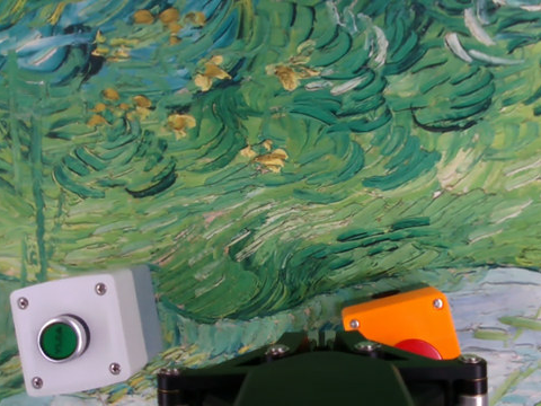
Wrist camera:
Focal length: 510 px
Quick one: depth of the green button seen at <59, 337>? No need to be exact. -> 0.32 m
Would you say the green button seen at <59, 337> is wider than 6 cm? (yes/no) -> no
